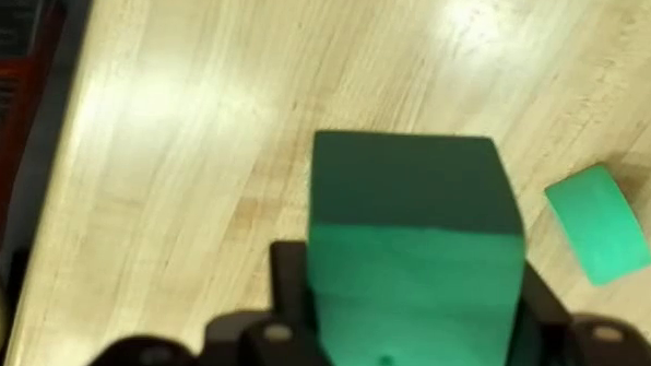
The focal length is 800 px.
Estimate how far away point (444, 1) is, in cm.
39.7
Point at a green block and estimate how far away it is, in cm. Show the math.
Pixel: (414, 247)
Edges: (315, 302), (514, 311)
Apparent size = sqrt((514 - 315)^2 + (311 - 302)^2) = 199 px
Physical size: about 3.6 cm
Distance from the camera = focal length * physical size / apparent size = 800 * 3.6 / 199 = 14.5 cm
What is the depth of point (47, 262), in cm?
47.8
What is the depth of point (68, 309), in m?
0.51
